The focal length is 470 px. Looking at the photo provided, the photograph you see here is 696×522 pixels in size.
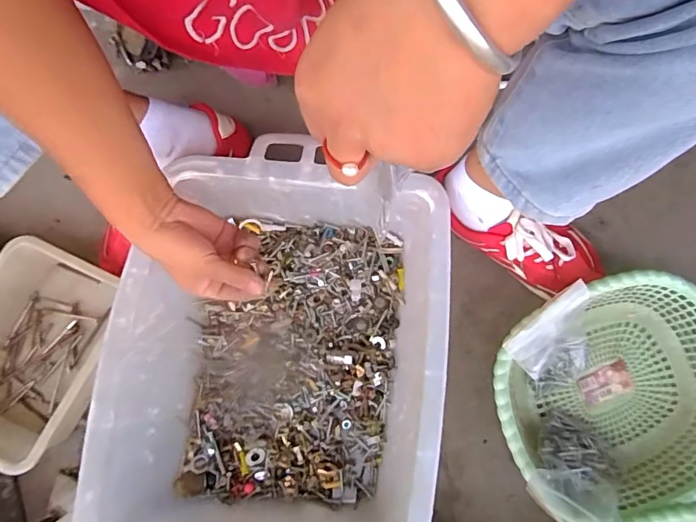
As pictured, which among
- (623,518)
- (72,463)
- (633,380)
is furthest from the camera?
(72,463)

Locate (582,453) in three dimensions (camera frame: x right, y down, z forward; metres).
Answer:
(0.253, 0.205, 0.495)

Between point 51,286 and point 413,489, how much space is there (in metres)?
0.496

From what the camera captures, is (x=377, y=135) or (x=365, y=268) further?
(x=365, y=268)

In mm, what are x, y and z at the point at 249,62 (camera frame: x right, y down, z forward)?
(-100, -208, 497)

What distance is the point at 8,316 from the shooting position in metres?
0.629

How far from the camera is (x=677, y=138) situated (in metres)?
0.279

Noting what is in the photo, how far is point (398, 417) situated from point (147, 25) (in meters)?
0.460

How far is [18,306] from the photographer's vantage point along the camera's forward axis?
0.636m

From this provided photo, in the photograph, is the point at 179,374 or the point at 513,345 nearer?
the point at 513,345

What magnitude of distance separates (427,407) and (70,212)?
51.1cm

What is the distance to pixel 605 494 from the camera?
46.4 cm

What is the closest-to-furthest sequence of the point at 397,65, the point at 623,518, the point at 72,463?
the point at 397,65
the point at 623,518
the point at 72,463

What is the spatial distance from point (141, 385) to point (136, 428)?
0.042 m

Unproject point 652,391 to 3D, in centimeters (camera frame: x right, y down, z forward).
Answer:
(36.2, 15.4, 52.8)

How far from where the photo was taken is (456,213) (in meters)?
0.514

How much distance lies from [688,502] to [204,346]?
1.766 ft

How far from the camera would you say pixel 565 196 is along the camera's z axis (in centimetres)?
35.4

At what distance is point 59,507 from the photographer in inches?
23.48

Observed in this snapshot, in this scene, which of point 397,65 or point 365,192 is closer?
point 397,65

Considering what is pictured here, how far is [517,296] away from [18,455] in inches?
22.23

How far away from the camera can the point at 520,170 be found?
14.96 inches

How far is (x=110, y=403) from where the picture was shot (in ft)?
1.698
